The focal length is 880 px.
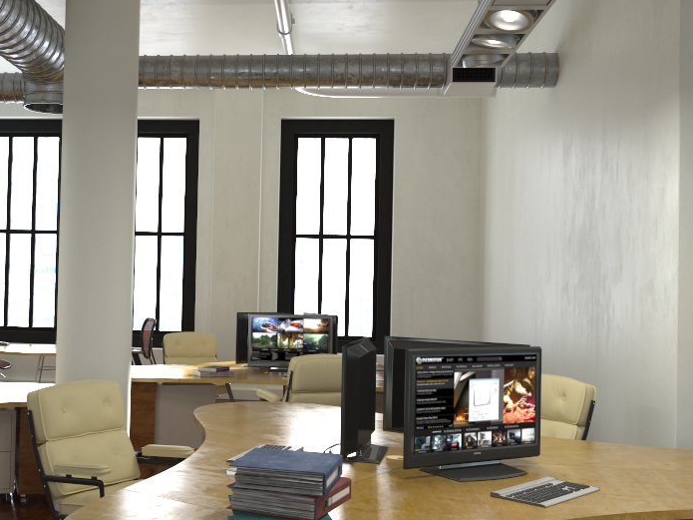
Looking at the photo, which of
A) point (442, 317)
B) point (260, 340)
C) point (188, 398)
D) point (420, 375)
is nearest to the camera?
point (420, 375)

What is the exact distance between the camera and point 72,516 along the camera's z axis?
2914 millimetres

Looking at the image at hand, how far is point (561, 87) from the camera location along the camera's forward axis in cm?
829

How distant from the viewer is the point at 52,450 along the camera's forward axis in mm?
4232

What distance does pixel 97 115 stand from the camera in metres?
5.79

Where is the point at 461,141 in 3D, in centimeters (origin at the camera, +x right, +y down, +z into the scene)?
(155, -163, 1252)

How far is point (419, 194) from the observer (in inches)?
491

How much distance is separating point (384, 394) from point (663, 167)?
239 cm

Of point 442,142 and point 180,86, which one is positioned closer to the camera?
point 180,86

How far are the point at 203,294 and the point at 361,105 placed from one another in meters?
3.45

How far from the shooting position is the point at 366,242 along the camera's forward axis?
67.0 feet

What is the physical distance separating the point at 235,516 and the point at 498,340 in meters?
8.49

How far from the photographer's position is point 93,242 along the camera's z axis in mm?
5755

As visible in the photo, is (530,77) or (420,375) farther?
(530,77)

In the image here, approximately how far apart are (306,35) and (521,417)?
695 cm

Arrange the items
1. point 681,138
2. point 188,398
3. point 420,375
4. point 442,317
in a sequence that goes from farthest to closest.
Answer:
1. point 442,317
2. point 188,398
3. point 681,138
4. point 420,375

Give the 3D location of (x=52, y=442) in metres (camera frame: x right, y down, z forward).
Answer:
(-1.47, 0.91, 4.27)

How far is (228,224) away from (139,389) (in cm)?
488

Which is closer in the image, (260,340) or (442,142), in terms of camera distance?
(260,340)

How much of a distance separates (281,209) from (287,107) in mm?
1433

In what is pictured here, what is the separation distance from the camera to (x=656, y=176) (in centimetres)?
592

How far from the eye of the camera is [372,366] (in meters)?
4.49

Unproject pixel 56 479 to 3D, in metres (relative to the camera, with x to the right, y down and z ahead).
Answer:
(-1.41, 1.07, 4.15)
